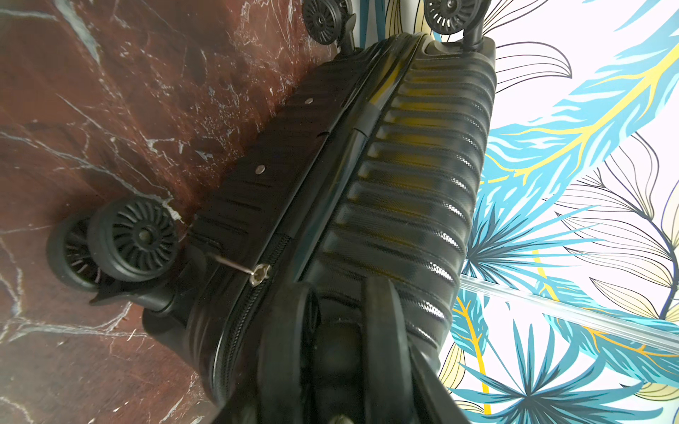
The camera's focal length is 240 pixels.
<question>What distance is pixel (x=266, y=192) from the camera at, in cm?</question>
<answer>Its depth is about 18.7 centimeters.</answer>
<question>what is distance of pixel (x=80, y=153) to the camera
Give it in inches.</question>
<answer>Roughly 6.1 inches.</answer>
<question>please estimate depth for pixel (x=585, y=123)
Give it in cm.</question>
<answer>It's roughly 40.7 centimeters from the lens.</answer>
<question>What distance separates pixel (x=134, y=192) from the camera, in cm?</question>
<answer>That's 18.4 centimeters.</answer>
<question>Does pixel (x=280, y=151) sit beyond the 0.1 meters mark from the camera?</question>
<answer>yes</answer>
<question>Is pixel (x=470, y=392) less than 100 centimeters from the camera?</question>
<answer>yes</answer>
